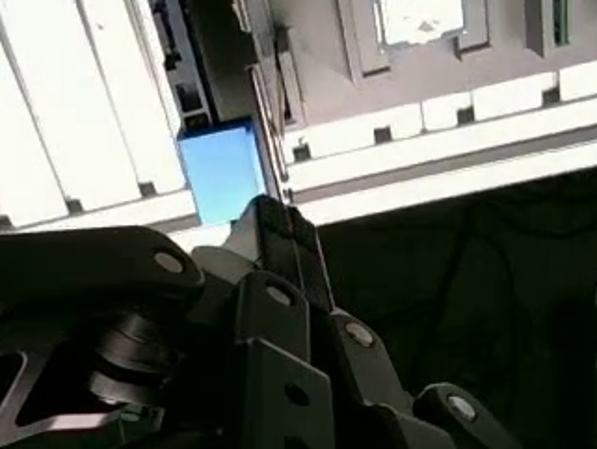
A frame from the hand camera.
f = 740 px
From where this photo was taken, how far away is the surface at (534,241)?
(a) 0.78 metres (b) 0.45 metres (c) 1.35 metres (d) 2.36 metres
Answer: c
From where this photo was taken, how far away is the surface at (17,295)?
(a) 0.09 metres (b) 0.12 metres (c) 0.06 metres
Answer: a
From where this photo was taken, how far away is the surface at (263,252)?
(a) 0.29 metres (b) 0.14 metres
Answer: b
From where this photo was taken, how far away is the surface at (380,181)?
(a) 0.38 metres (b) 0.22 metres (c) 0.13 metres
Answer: a
